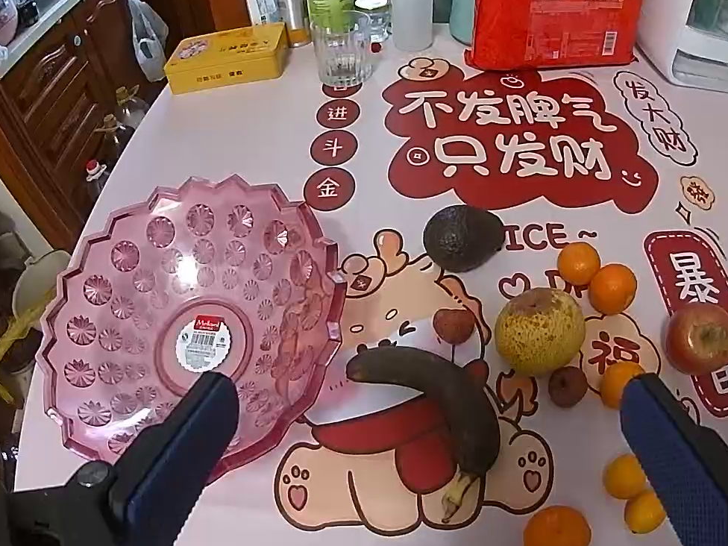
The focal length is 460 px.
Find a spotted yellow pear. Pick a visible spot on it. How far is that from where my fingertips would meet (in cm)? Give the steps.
Where the fingertips would meet: at (423, 367), depth ≈ 13.1 cm
Spotted yellow pear: at (539, 330), depth ≈ 31.9 cm
Forward = object depth − fingertip depth = 31.9 − 13.1 = 18.8 cm
Right of the fingertips ≈ 8.3 cm
Down from the fingertips ≈ 2.4 cm
Straight-line distance = √(forward² + right² + down²) = √(18.8² + 8.3² + 2.4²) = 20.7 cm
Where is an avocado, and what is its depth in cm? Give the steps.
Position in the image: (462, 237)
Opposite edges: (432, 259), (491, 212)
Span in pixels = √((491 − 432)² + (259 − 212)²) = 75 px
Physical span ≈ 6.7 cm
Distance = focal length × physical span / span in pixels = 460 × 6.7 / 75 = 41.1 cm
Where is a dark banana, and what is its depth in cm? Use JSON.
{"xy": [448, 405], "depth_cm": 31.6}
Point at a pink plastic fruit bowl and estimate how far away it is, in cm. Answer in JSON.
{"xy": [188, 316], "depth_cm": 37.4}
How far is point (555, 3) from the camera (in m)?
0.547
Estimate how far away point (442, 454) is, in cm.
31.5
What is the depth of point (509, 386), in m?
0.348
